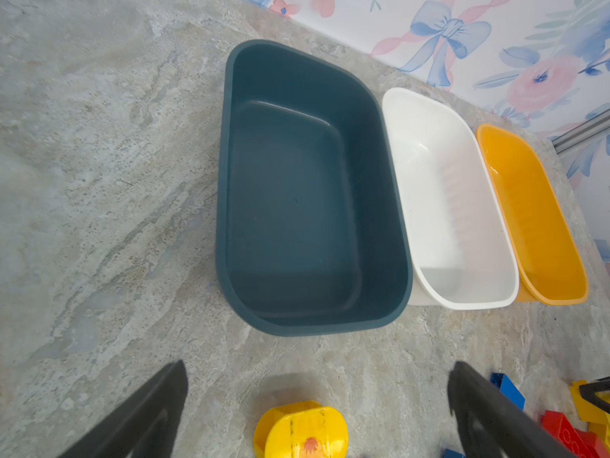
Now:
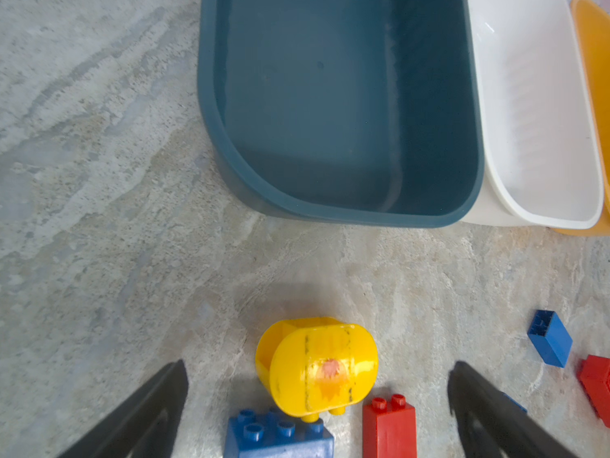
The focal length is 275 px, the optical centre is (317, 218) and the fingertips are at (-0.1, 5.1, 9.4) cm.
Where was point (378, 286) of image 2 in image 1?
[350, 369]
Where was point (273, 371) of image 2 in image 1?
[267, 452]
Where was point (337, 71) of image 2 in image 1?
[308, 201]
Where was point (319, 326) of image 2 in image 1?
[301, 411]
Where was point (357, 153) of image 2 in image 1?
[326, 261]
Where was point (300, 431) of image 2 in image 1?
out of view
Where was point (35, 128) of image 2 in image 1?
[100, 282]
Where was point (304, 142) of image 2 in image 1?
[285, 261]
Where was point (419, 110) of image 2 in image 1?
[369, 226]
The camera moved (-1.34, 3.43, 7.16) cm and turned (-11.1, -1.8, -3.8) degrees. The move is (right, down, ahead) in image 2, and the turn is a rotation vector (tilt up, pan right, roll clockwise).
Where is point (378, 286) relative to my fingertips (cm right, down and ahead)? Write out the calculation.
Match in image 1: (350, 369)
Lens distortion: small
Without the rotation = (350, 369) rotated by (11.1, 1.8, 3.8) degrees = (348, 308)
Disparity in x = 348 - 378 = -30 px
Pixels from centre = 348 - 317 = 31 px
Depth = (focal length × move right - pixels from centre × move ahead) / disparity = (275 × (-1.34) - 31 × 7.16) / (-30) = (-368.5 - 221.96) / (-30) = -590.46 / (-30) = 19.7 cm
Right of the camera ≈ 4.4 cm
Down from the camera ≈ 4.6 cm
Offset = (right, down, depth) - fingertips = (4.4, 4.6, 19.7) - (-0.1, 5.1, 9.4) = (4.5, -0.5, 10.3) cm
Is that point where the fingertips would close? no
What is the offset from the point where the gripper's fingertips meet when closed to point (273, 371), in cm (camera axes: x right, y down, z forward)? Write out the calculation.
Match in image 1: (267, 452)
Lens distortion: small
Without the rotation = (267, 452) rotated by (11.1, 1.8, 3.8) degrees = (270, 369)
Disparity in x = 270 - 273 = -3 px, too small to triangulate
Depth by eye ≈ 13.2 cm
Right of the camera ≈ -2.1 cm
Down from the camera ≈ 6.9 cm
Offset = (right, down, depth) - fingertips = (-2.1, 6.9, 13.2) - (-0.1, 5.1, 9.4) = (-2.0, 1.8, 3.8) cm
Is that point where the fingertips would close? no
